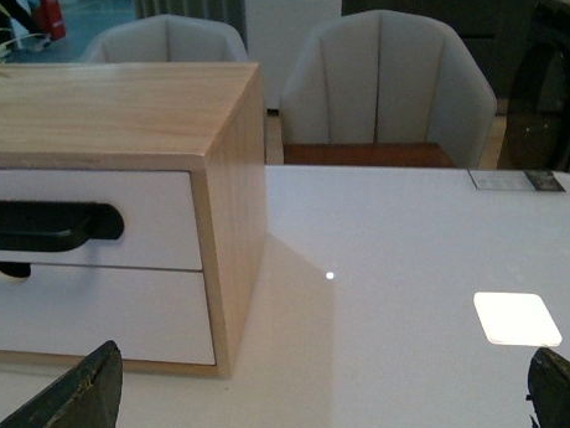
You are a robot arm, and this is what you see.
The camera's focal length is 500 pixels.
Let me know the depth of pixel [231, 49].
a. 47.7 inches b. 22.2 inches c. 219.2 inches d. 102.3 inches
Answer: a.
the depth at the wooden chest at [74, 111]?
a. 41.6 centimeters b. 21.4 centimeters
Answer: a.
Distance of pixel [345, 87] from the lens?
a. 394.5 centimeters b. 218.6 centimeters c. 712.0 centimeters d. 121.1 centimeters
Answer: d.
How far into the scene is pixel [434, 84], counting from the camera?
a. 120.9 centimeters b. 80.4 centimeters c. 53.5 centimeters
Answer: a.
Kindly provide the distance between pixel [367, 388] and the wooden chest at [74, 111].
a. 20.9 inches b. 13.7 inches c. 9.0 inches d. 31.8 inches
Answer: b.
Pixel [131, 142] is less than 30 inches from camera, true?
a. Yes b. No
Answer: a.
